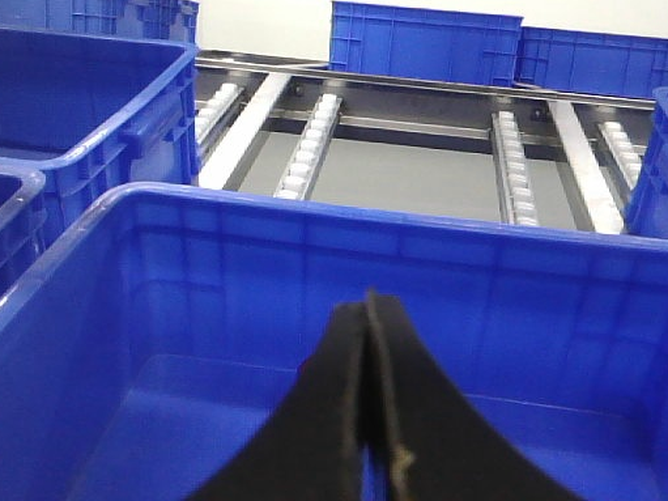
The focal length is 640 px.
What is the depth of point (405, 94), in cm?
107.3
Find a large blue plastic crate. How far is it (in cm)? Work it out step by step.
Pixel: (377, 39)
Edges: (330, 36), (515, 52)
Size in pixels = √((515 − 330)² + (52 − 36)²) = 186 px
Actual size ≈ 39.9 cm
Depth = focal length × actual size ÷ size in pixels = 640 × 39.9 ÷ 186 = 137.3 cm
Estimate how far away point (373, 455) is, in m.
0.100
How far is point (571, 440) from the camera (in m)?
0.478
